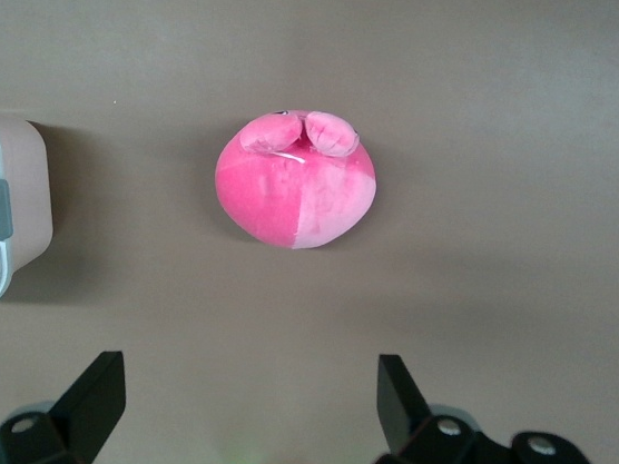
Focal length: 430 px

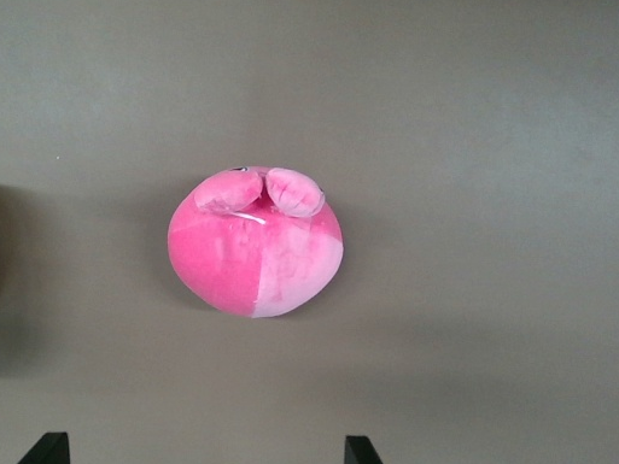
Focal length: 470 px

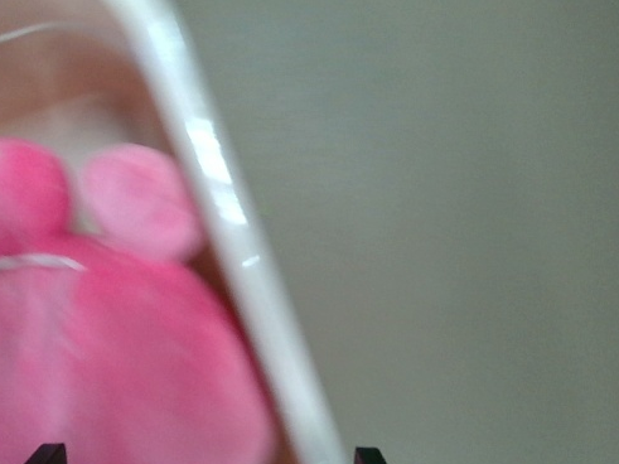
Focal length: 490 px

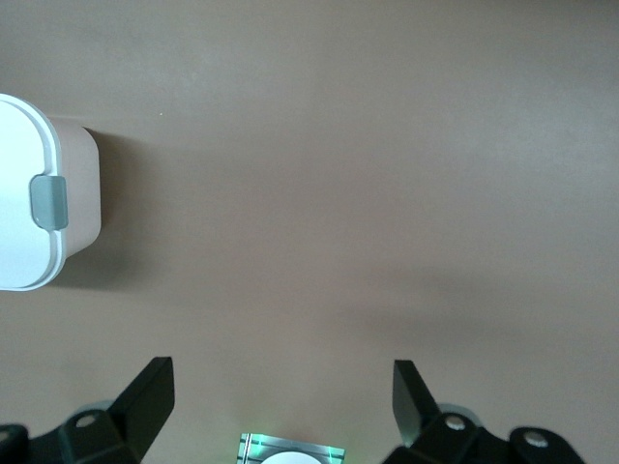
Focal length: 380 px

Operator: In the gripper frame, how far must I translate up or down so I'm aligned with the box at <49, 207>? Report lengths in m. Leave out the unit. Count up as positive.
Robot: +0.058
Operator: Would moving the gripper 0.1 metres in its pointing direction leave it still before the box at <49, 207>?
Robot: yes
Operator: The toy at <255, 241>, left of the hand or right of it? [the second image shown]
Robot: right
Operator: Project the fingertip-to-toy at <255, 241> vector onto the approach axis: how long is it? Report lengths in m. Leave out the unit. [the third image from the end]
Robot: 0.286
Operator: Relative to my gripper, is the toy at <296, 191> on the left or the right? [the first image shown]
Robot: right
